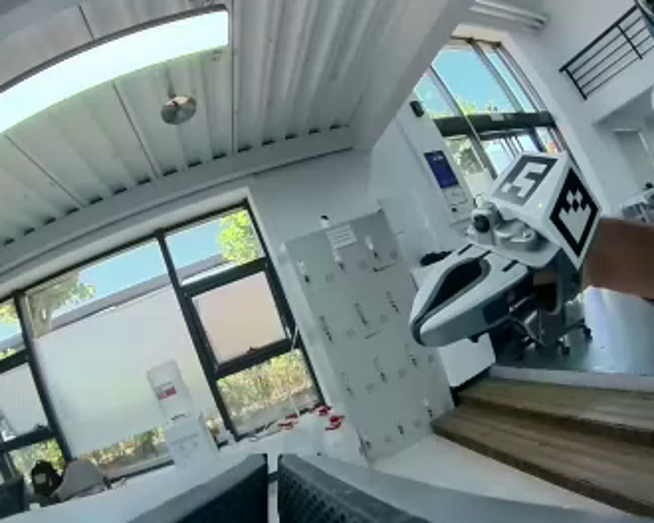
The surface at (224, 205) has a depth from the camera of 11 feet.
The surface at (56, 205) sits 8 feet from the camera.
In this image, the depth of the surface at (405, 135) is roughly 14 feet.
In this image, the depth of the surface at (248, 183) is roughly 11 feet.
The camera is separated from the surface at (56, 254) by 8 feet.
